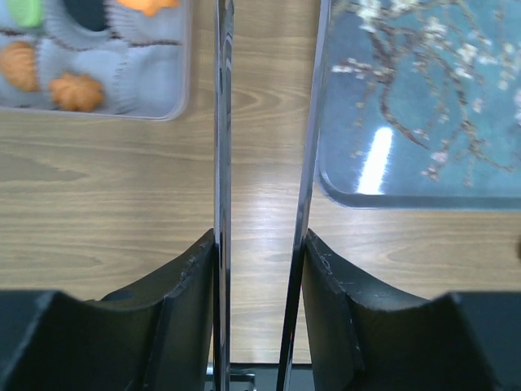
**so where's the orange cookie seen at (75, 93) relative to the camera? x, y, z please, in centimetres, axes x forward, y left, z up.**
(26.9, 16.1, 8.9)

